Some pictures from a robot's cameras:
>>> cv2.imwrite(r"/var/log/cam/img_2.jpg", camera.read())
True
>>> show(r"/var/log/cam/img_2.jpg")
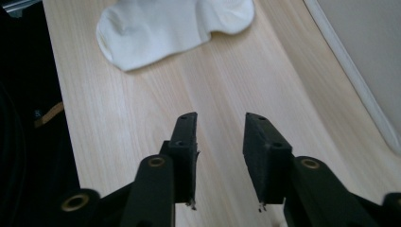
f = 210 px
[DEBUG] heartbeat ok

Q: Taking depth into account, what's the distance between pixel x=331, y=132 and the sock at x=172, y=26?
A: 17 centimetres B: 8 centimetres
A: A
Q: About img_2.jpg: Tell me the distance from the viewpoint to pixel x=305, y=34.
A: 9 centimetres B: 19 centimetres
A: B
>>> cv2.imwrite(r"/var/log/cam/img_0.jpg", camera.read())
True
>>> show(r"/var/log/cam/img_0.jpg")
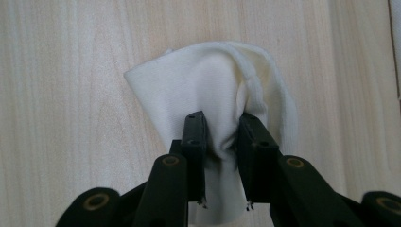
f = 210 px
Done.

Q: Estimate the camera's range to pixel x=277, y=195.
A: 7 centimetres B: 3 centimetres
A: A
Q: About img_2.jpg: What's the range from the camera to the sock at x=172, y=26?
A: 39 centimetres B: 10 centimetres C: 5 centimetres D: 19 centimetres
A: D
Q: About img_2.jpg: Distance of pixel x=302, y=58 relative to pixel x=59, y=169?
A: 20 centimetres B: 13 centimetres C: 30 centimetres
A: C
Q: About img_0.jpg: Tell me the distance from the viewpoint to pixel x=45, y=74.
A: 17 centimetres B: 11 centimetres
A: B
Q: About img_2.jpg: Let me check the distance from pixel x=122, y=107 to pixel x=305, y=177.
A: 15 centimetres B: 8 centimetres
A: A
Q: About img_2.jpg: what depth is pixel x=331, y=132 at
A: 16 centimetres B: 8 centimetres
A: A
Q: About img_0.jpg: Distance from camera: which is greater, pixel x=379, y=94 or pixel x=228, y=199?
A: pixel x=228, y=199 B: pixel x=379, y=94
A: B
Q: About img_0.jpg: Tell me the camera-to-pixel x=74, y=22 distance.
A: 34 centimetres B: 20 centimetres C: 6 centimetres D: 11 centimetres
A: D
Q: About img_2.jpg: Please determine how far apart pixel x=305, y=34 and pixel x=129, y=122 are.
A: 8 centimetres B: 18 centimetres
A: B
